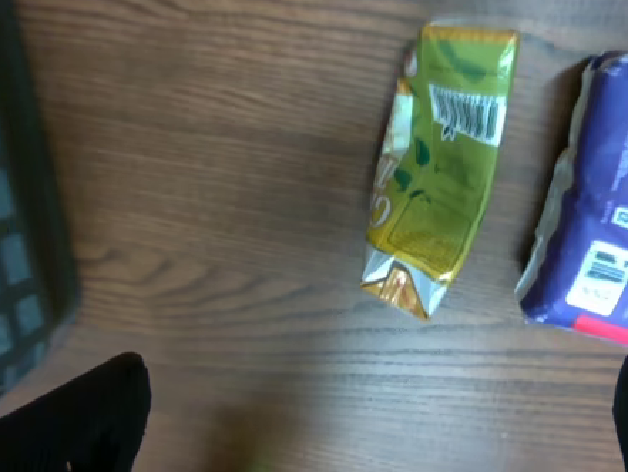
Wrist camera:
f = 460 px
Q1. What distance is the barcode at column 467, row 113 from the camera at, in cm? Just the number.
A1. 18.8

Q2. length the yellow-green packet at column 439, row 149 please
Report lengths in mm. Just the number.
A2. 124

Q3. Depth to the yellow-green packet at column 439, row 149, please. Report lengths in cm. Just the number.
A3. 21.1

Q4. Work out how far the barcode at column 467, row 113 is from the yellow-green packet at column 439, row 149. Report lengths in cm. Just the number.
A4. 2.8

